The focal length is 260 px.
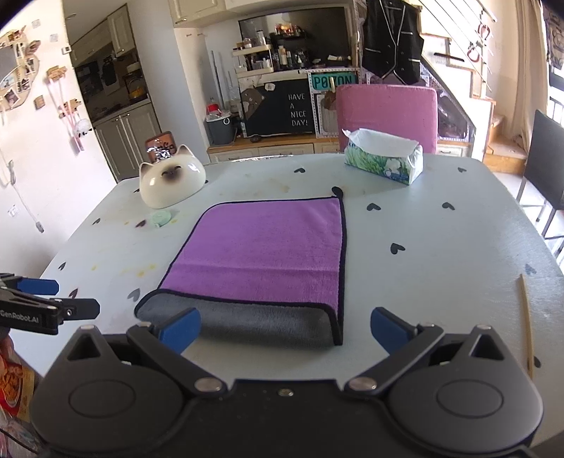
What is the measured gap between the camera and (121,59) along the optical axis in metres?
1.68

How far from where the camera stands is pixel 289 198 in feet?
1.73

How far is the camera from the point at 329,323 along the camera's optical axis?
28.8 centimetres

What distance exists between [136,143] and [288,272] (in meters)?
2.66

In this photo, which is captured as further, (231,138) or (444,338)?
(231,138)

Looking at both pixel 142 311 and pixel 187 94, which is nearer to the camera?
pixel 142 311

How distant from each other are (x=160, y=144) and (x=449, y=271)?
2.127ft

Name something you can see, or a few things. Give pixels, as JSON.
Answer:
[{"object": "wooden stick", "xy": [526, 317]}]

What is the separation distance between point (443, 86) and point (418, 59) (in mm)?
313

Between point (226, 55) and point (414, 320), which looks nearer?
point (414, 320)

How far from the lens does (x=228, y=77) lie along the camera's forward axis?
2.12 metres

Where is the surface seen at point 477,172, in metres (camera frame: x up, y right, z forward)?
(0.182, 0.477, 0.517)

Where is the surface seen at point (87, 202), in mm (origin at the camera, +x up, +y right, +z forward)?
(222, -1051, 1067)

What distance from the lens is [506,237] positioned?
1.159ft

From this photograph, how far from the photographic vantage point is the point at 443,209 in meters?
0.44

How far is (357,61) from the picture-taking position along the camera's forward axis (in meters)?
1.54

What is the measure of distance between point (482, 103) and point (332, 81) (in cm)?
127.1

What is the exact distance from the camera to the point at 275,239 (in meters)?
0.43
